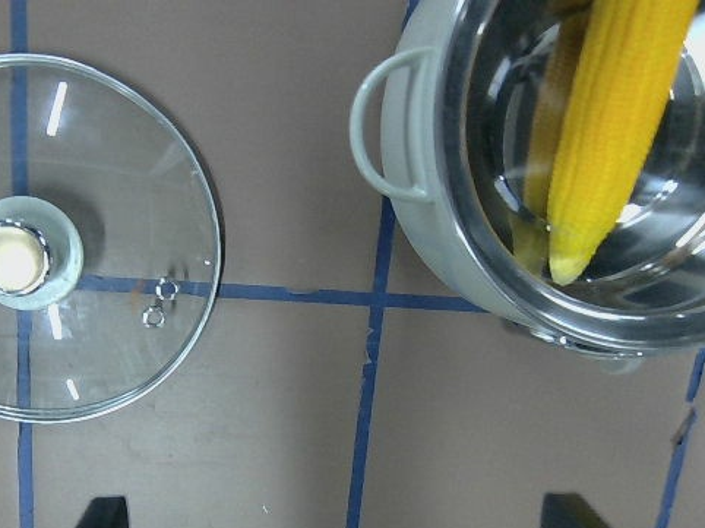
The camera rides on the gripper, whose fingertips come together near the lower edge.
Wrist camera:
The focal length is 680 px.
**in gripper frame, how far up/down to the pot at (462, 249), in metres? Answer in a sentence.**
The up/down move of the end effector in its own frame that lines it up with the pot at (462, 249) is 0.050 m up.

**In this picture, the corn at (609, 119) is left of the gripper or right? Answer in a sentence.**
The side of the gripper that the corn at (609, 119) is on is the right.

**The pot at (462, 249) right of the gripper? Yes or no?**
Yes.

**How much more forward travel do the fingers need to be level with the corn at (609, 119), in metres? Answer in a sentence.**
Only counting the approach direction, the corn at (609, 119) is forward of the fingertip plane by 0.227 m.

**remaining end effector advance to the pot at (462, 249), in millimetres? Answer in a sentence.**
Along the tool axis, the pot at (462, 249) sits beyond the tool tip by 184 mm.

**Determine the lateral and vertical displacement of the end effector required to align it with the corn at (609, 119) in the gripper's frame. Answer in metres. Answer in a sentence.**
The alignment correction needed for the corn at (609, 119) in the gripper's frame is 0.152 m to the right and 0.114 m up.

